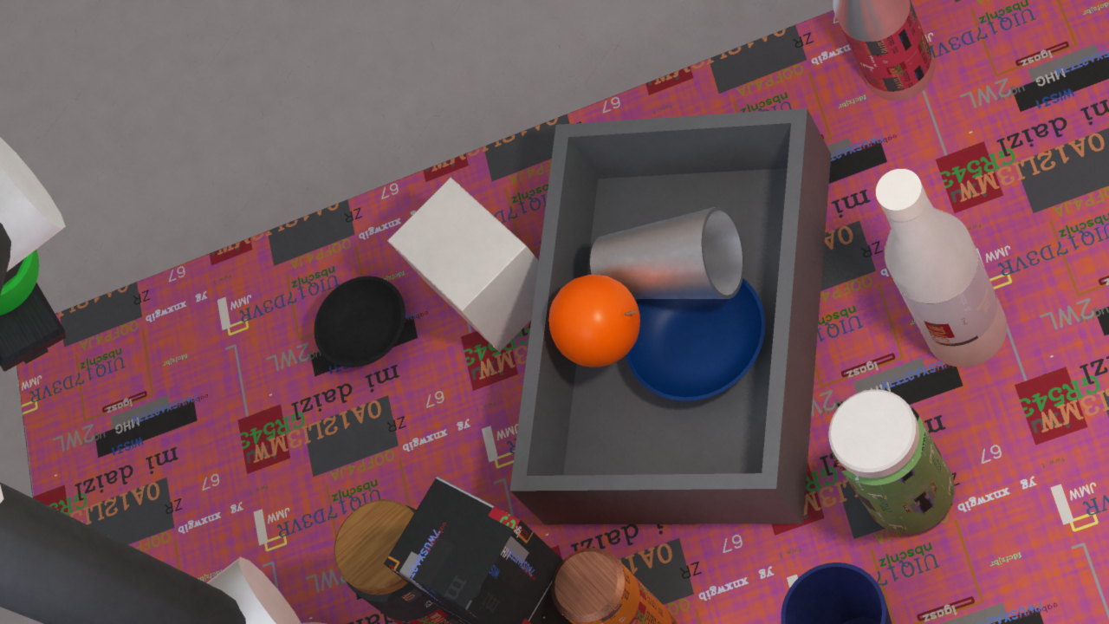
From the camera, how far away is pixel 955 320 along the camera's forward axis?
1.692 metres

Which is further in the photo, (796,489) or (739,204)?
(739,204)

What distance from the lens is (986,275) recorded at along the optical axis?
1.698 m

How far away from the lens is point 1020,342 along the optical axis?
175.8 cm

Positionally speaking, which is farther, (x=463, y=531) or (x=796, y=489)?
(x=796, y=489)

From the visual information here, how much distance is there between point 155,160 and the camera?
10.683ft

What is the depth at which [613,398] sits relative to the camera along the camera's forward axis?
6.064 feet

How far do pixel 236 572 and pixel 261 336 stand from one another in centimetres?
35.2

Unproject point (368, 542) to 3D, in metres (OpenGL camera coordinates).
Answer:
(-0.132, -0.164, -1.730)

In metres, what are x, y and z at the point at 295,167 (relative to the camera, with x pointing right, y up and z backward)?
(-0.339, 0.188, -3.173)

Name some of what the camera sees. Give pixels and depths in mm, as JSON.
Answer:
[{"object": "bottle", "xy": [939, 275], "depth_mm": 1637}, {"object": "jar", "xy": [891, 461], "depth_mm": 1616}]

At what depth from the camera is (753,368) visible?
71.59 inches

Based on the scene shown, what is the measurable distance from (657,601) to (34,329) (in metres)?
0.473

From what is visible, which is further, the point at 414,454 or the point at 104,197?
the point at 104,197

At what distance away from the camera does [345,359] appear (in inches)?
76.15

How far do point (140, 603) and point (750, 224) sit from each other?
60.5 centimetres

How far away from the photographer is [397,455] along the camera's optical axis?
6.220 feet

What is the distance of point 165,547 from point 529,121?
1.251 meters
